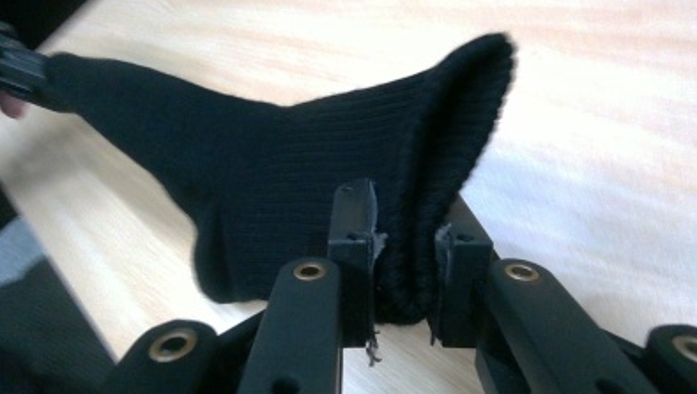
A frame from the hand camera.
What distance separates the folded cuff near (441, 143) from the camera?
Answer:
Approximately 3.4 inches
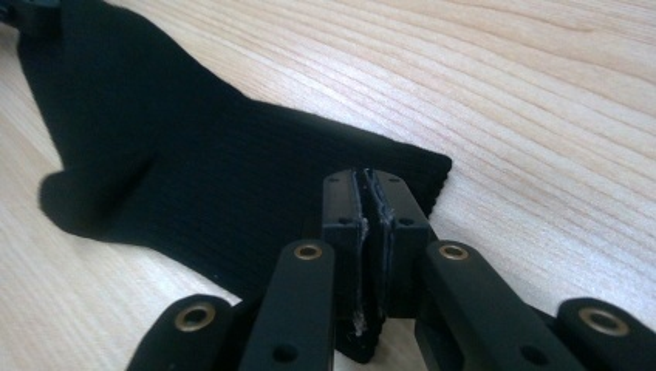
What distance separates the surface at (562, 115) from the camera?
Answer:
Approximately 4.8 inches
